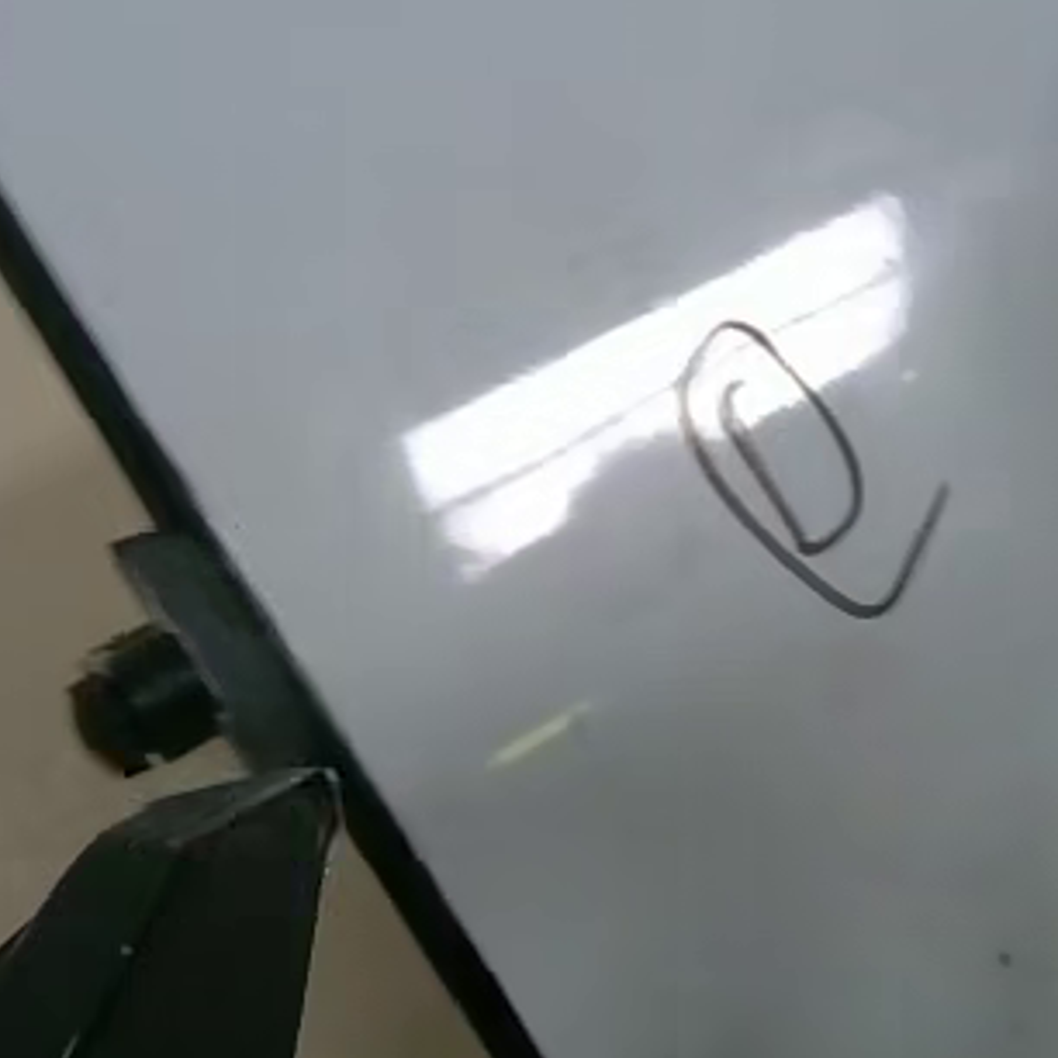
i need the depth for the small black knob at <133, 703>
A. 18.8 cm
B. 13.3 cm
B
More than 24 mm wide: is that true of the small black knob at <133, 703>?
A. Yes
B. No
B
